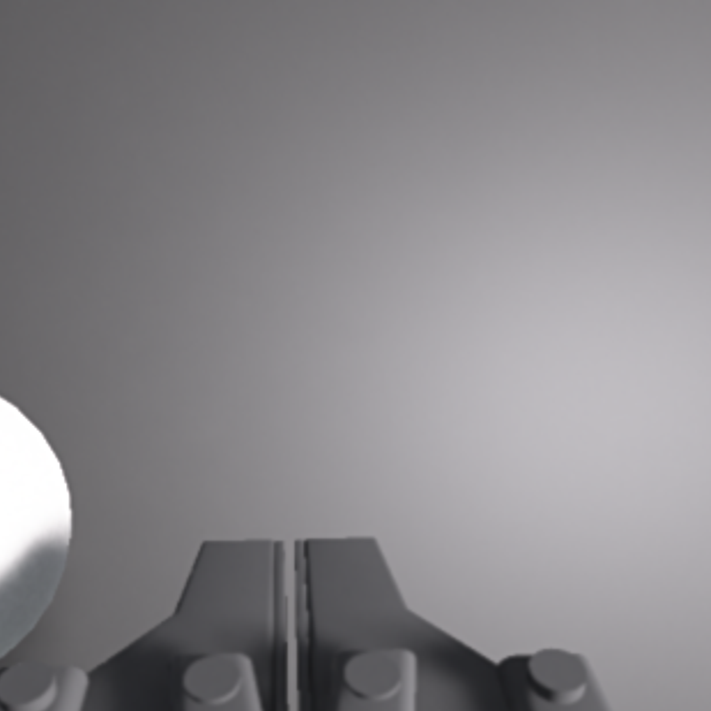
> Find the distance between the spot at <583, 284> and the camera.
[1] 144.5 cm
[2] 70.0 cm
[3] 16.4 cm
[4] 33.9 cm
[3] 16.4 cm
> Tell me the distance from the viewpoint to the spot at <327, 245>.
[1] 29.2 cm
[2] 7.6 cm
[3] 14.9 cm
[3] 14.9 cm
> Identify the one closer to the camera: the spot at <295, 309> or the spot at <696, 334>.
[1] the spot at <295, 309>
[2] the spot at <696, 334>
[1] the spot at <295, 309>
> How far is the spot at <696, 334> located from the spot at <327, 245>?
[1] 7.7 cm
[2] 4.2 cm
[1] 7.7 cm
> Estimate the distance that separates the spot at <583, 284> and the spot at <146, 624>.
[1] 5.0 cm
[2] 10.2 cm
[2] 10.2 cm
